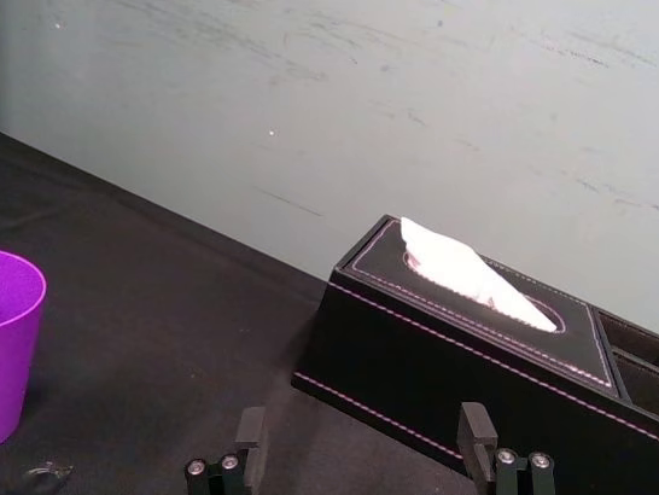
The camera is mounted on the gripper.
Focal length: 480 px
Ranking point [326, 477] and point [159, 357] by distance from the camera, which comes out farther?
Answer: Point [159, 357]
Does point [512, 57] or the white tissue at [473, 275] sit farther from the camera?
Answer: Point [512, 57]
Depth check: which is nearer the camera, point [450, 325] or point [394, 53]?
Answer: Point [450, 325]
dist the white tissue at [473, 275] to point [450, 325], in millimeters?
Answer: 55 millimetres
Estimate the camera's range to point [596, 316]. In millimeters, please.
Answer: 337 millimetres
I need to know: is point [495, 185] over 350 millimetres from the camera?
Answer: Yes
Any idea how far point [596, 316] is from point [512, 57], in millimeters?
Answer: 357 millimetres
How far are point [394, 53] and point [326, 477] from each other, in millimeters?
Answer: 517 millimetres
